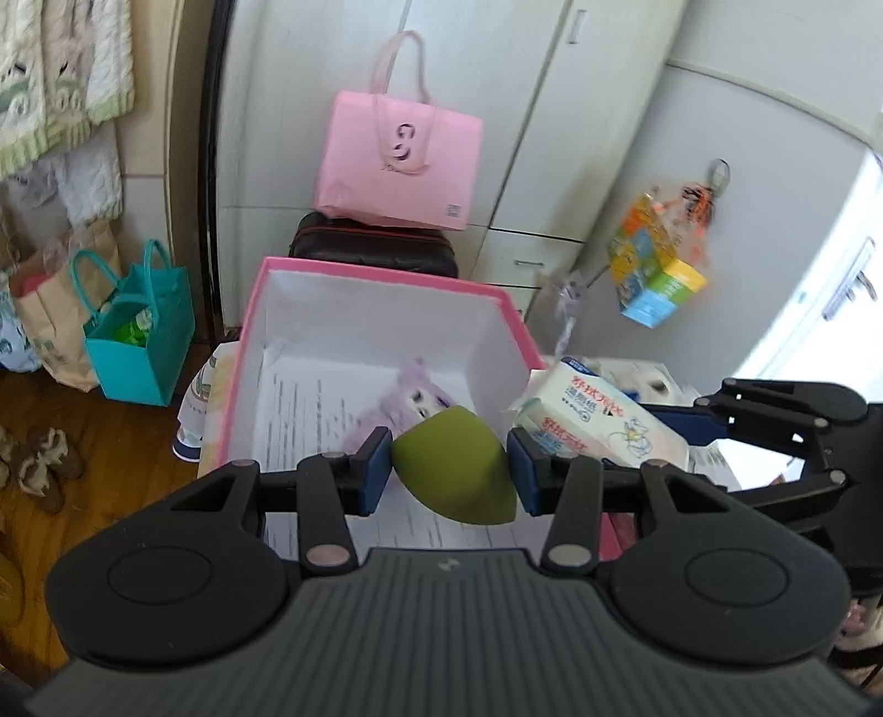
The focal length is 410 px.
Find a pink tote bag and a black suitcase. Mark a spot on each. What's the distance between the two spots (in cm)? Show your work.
Pink tote bag: pixel (400, 162), depth ≈ 76.5 cm
Black suitcase: pixel (326, 240), depth ≈ 78.4 cm
Difference in the image plane ≈ 21.3 cm
Depth difference = 78.4 - 76.5 = 1.9 cm
Straight-line distance = √(difference in the image plane² + depth difference²) = √(21.3² + 1.9²) = 21.4 cm
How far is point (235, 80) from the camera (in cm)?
63.5
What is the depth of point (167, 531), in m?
0.058
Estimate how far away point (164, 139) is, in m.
0.740
